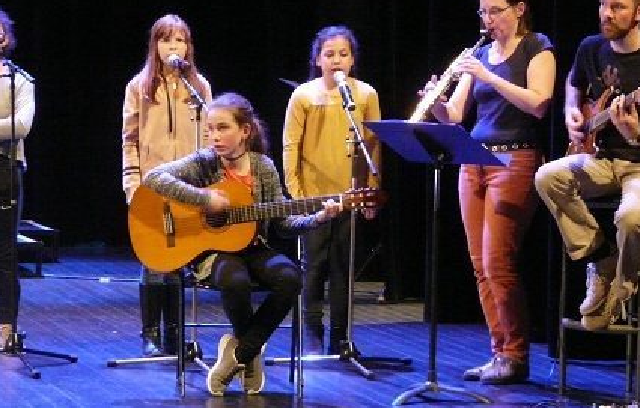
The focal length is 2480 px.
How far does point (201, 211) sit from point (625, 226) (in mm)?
1957

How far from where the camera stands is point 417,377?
11.7m

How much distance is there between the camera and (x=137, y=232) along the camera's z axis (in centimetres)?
1076

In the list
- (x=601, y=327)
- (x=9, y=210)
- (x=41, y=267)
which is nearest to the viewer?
(x=601, y=327)

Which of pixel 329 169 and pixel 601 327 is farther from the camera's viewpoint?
pixel 329 169

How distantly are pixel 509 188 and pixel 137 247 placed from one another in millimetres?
1743

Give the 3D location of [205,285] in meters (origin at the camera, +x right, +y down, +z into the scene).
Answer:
(-0.50, 0.35, 10.81)

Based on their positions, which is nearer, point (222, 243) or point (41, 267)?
point (222, 243)

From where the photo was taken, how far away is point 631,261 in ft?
32.2

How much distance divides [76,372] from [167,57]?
157 centimetres

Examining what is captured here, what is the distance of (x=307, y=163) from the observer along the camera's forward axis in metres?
12.2

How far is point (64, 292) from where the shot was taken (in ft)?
53.1

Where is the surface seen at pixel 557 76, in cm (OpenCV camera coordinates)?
(123, -66, 1275)

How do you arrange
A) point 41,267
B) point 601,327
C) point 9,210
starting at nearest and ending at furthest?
point 601,327, point 9,210, point 41,267

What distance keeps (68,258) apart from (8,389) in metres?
8.78

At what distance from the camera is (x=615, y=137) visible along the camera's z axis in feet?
33.3

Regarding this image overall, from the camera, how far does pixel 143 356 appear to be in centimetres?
1223

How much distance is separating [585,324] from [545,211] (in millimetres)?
3842

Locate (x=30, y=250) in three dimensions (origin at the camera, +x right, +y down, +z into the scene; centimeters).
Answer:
(-210, 34, 1799)

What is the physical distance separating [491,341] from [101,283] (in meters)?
5.17

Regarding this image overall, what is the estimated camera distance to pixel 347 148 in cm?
1211

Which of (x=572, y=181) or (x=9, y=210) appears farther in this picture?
(x=9, y=210)

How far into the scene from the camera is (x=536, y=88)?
11086 millimetres
